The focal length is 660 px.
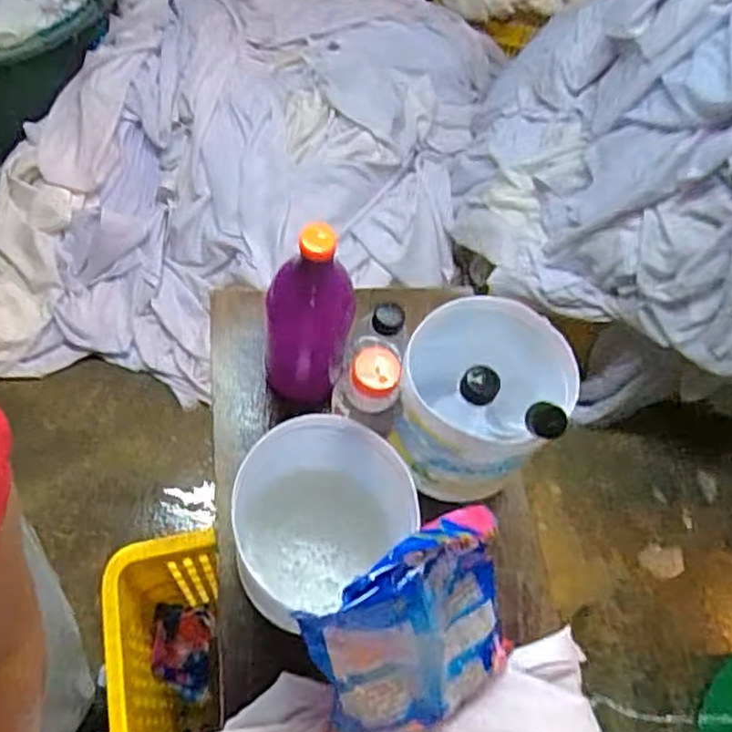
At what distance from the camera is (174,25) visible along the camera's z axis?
1480mm

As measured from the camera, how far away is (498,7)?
5.621ft

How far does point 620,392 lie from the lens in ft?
4.655

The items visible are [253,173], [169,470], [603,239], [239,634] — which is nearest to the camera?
[239,634]

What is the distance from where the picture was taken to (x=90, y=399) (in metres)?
1.385

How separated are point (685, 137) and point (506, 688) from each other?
861 mm

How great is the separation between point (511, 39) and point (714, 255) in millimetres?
996

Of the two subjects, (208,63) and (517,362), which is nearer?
(517,362)

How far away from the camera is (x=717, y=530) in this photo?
142.4cm

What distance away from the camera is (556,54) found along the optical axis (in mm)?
1317

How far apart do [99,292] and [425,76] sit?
908 millimetres

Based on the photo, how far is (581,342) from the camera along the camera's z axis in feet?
4.646

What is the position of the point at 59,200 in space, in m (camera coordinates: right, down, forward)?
(-0.679, -0.368, 1.384)

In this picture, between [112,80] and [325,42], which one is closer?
[112,80]

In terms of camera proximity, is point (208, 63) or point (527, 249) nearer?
point (527, 249)

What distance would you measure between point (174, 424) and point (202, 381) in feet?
0.358

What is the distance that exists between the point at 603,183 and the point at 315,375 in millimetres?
741

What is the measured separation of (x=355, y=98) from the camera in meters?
1.459

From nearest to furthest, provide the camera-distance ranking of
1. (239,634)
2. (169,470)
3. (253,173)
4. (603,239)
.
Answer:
(239,634)
(603,239)
(169,470)
(253,173)

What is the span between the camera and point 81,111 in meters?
1.375

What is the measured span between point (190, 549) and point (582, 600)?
88.9 centimetres

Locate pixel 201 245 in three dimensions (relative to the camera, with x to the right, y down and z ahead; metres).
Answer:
(-0.369, -0.271, 1.437)

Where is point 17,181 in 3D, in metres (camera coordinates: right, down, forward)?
(-0.768, -0.406, 1.366)
